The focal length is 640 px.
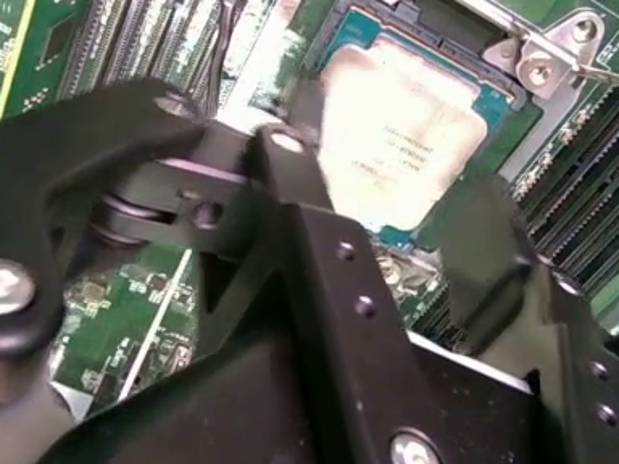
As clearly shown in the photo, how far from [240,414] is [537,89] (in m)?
0.114

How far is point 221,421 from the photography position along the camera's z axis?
0.068 metres

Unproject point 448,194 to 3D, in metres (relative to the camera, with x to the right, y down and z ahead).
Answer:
(0.038, -0.010, 0.172)

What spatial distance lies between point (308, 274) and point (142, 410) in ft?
0.089

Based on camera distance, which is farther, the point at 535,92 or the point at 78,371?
the point at 78,371

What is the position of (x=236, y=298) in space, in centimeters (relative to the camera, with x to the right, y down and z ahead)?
(-1.2, 1.1, 10.5)

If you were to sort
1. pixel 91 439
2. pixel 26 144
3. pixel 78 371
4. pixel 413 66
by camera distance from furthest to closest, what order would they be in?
pixel 78 371 → pixel 413 66 → pixel 26 144 → pixel 91 439

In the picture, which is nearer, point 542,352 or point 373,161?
point 542,352

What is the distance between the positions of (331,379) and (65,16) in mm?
108

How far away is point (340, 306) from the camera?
0.080 m

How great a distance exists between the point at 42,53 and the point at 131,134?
0.057 metres

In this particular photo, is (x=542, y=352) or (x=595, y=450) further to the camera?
(x=542, y=352)

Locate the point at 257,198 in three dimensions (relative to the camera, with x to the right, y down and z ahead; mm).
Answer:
(-9, -6, 107)

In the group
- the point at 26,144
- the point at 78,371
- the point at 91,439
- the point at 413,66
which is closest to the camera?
the point at 91,439

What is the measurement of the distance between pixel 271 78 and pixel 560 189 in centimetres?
8.1

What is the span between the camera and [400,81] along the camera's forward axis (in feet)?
0.489

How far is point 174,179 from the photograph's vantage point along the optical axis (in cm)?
10.4

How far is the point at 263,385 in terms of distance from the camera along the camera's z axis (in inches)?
2.92

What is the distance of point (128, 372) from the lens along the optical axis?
0.230 meters

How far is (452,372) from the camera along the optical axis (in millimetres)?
89

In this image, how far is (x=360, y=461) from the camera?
0.063m

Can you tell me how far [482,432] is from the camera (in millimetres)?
83
